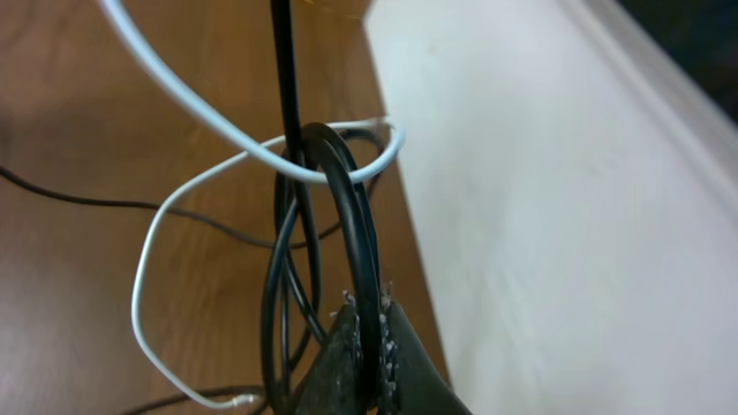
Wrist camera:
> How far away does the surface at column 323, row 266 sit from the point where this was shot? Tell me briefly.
From the lens, the surface at column 323, row 266 is about 20.3 in away.
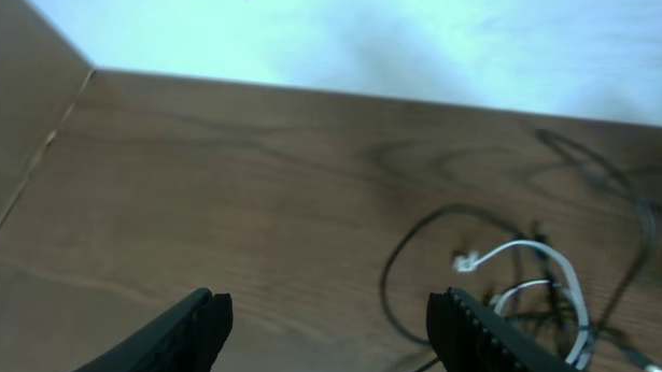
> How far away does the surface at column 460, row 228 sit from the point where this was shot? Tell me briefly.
From the lens, the surface at column 460, row 228 is about 17.6 in away.
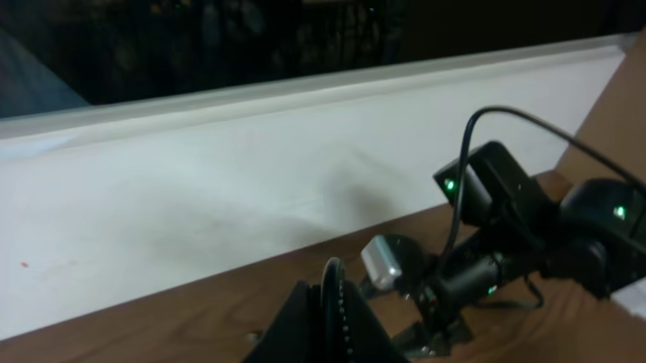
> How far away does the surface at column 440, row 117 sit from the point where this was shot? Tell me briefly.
From the lens, the surface at column 440, row 117 is about 25.5 in away.
